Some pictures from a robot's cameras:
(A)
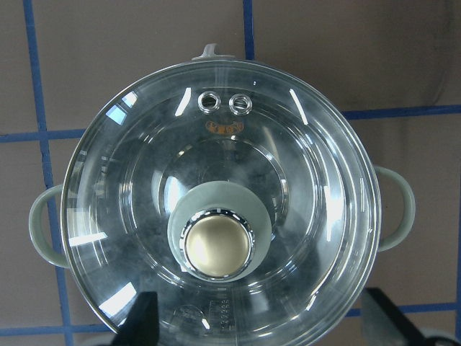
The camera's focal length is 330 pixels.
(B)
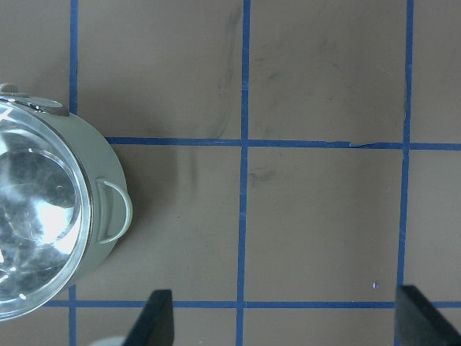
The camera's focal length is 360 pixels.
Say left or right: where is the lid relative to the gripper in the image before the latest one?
Left
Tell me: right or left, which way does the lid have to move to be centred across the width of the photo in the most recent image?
Right
